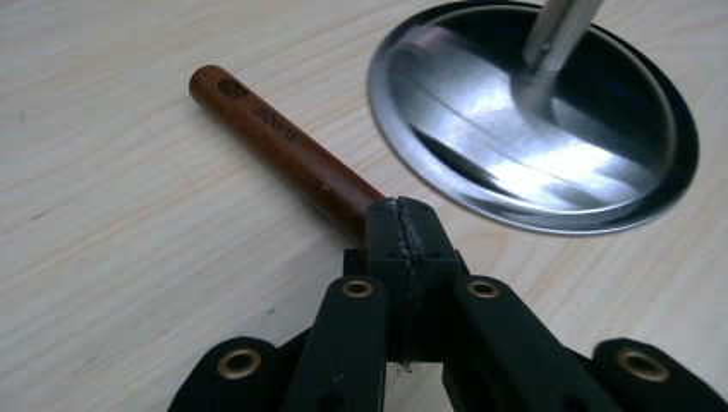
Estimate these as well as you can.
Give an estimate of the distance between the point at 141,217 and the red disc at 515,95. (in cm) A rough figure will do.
I can't find the red disc in this picture.

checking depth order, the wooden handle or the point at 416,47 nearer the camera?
Checking the wooden handle against the point at 416,47, the one with less depth is the wooden handle.

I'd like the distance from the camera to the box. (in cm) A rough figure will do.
I don't see the box anywhere in the frame.

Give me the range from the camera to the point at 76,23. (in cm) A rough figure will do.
The z-distance from the camera to the point at 76,23 is 19 cm.

